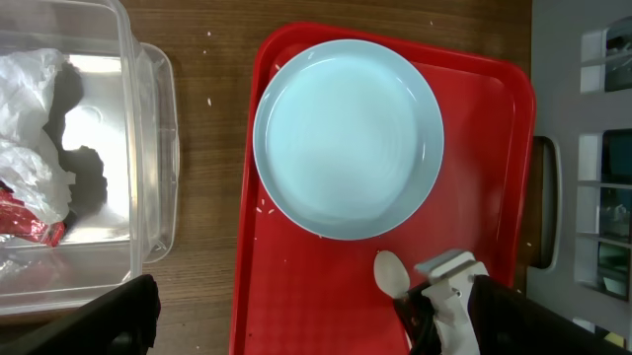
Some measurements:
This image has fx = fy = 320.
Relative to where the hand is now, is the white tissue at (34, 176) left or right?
Aligning the TCP with the white tissue requires a shift to the left.

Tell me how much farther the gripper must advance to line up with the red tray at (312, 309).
Depth-wise, along the approach, the red tray lies in front of the fingers by 162 millimeters.

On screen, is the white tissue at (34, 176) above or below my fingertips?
The white tissue at (34, 176) appears above the fingertips in the picture.

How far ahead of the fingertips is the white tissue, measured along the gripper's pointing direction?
Looking down the gripper's axis, the fingertips are behind the white tissue by 131 millimeters.

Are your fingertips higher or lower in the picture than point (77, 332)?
The fingertips are higher in the picture.

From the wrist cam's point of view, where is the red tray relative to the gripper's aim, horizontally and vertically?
To point right at the red tray, I need to shift 3 millimeters left and 189 millimeters down.

